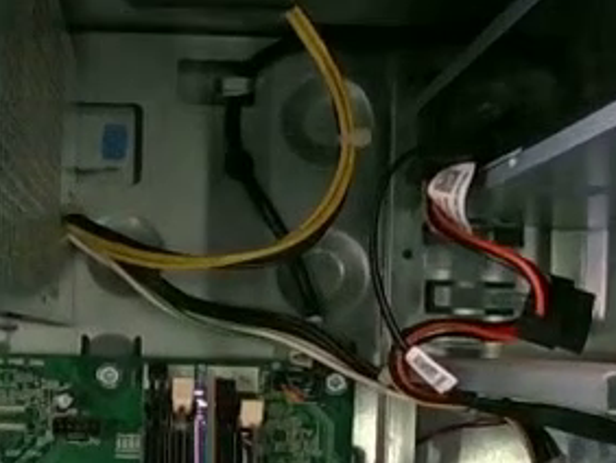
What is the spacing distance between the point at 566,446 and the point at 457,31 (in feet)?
0.424

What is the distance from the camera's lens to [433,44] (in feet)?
0.987

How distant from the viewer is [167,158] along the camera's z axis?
0.291 metres

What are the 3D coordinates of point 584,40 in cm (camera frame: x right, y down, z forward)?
(5.4, -3.7, 19.2)

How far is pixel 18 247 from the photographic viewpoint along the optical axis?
0.570 ft

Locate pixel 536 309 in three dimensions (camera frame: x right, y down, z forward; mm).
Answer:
(53, 19, 216)

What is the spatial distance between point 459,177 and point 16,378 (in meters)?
0.146

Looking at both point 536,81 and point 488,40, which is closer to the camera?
point 536,81

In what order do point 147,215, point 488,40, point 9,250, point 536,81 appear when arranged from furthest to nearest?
point 147,215 → point 488,40 → point 536,81 → point 9,250

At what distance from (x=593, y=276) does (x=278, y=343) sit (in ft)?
0.349

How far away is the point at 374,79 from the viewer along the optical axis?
0.990 feet

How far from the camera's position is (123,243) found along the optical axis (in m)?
0.257

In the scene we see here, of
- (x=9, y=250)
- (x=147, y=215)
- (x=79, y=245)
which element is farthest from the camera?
(x=147, y=215)

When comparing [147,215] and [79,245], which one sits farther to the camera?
[147,215]

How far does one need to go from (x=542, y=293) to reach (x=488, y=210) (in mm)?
40

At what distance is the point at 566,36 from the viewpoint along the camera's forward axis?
7.88 inches

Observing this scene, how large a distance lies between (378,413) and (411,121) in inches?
3.78

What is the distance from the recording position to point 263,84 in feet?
0.981

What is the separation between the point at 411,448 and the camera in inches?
11.29

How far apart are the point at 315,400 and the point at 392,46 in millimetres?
118

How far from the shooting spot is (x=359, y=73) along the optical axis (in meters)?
0.302

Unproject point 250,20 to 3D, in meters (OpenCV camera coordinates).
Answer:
(-0.019, -0.067, 0.289)

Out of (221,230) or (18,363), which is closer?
(18,363)
